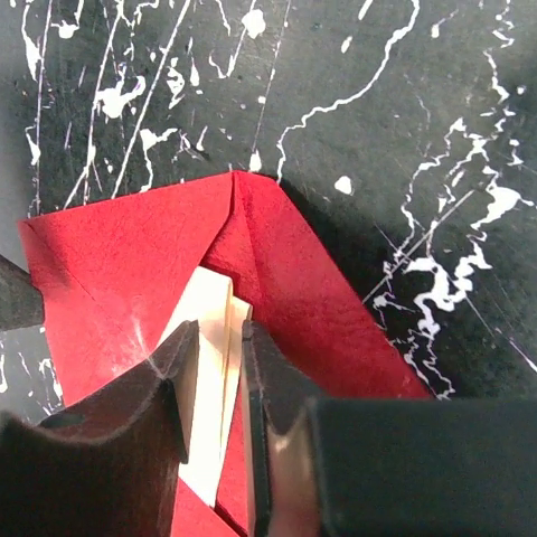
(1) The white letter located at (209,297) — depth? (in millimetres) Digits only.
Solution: 154
